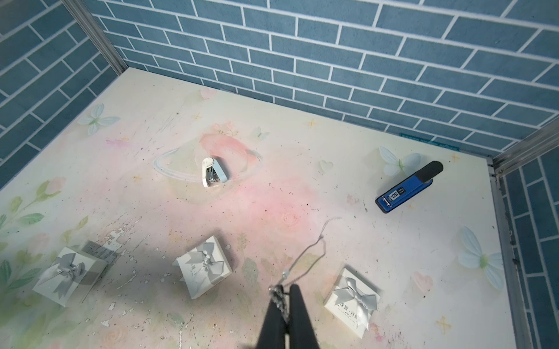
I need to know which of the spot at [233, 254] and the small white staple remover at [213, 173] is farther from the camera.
The small white staple remover at [213, 173]
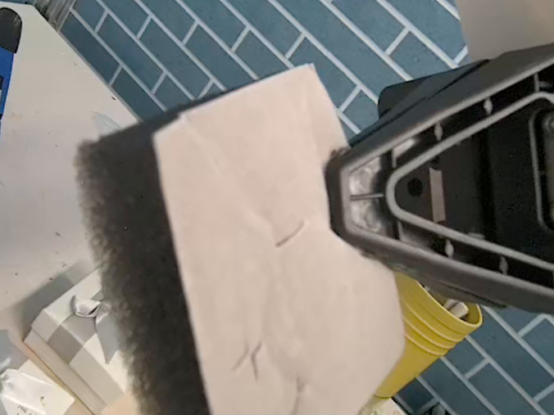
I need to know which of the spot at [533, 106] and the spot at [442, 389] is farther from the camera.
The spot at [442, 389]
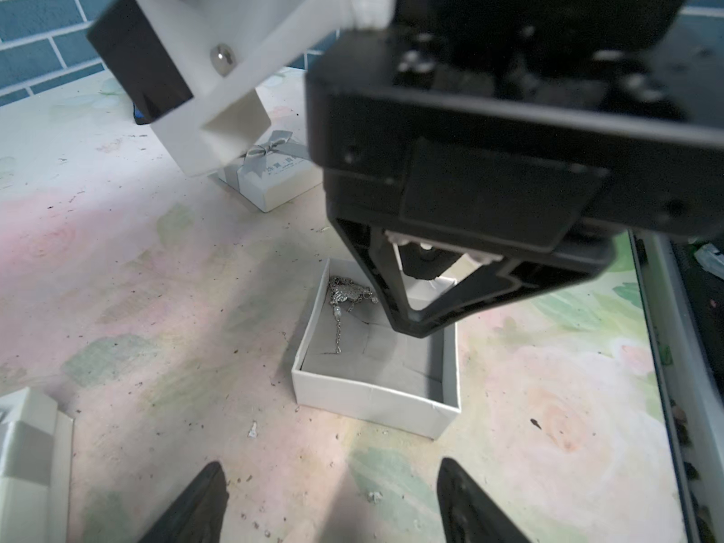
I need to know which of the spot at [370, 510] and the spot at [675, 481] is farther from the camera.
The spot at [675, 481]
